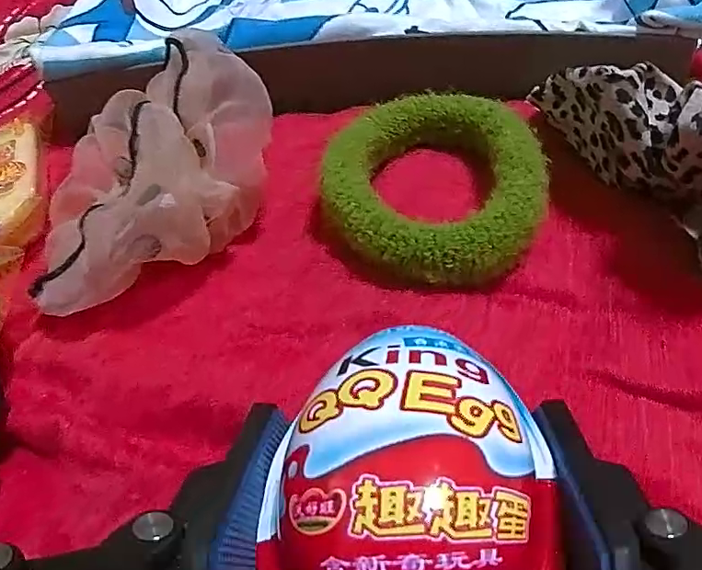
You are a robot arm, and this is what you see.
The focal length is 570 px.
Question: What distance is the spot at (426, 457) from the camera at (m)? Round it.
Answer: Around 0.08 meters.

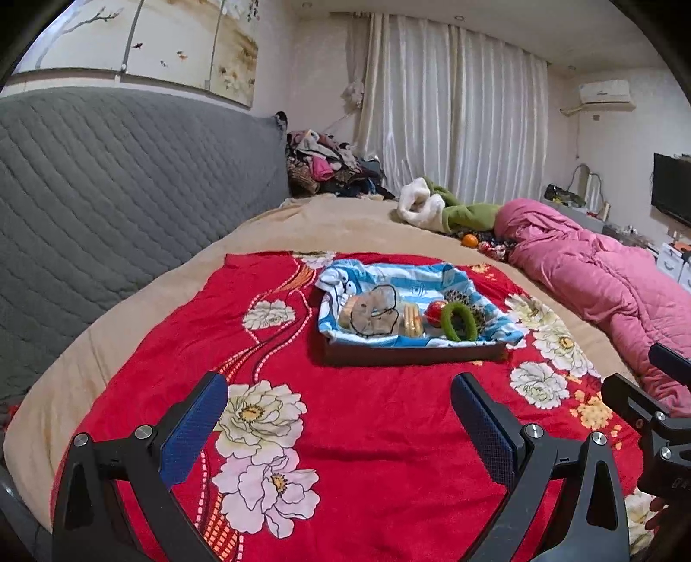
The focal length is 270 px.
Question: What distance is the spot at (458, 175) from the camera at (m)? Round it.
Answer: Around 2.40 meters.

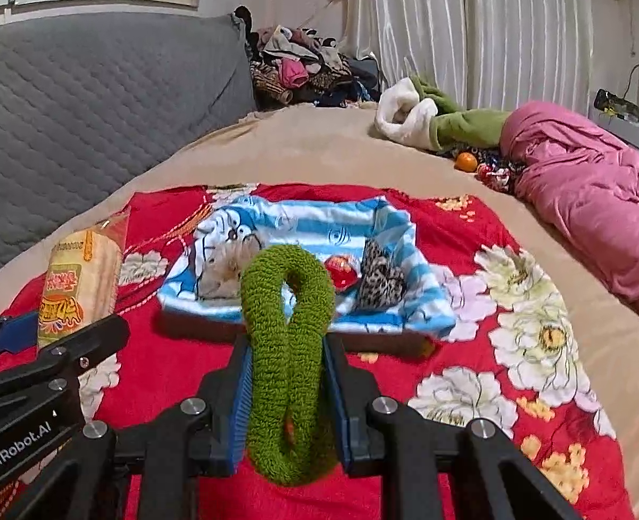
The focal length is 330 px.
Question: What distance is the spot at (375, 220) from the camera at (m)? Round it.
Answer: Around 0.51 meters.

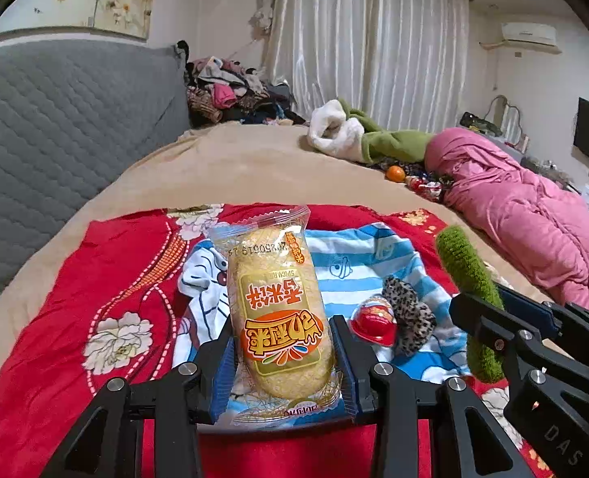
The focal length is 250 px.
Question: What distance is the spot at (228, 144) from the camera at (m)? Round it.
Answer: Around 0.98 meters.

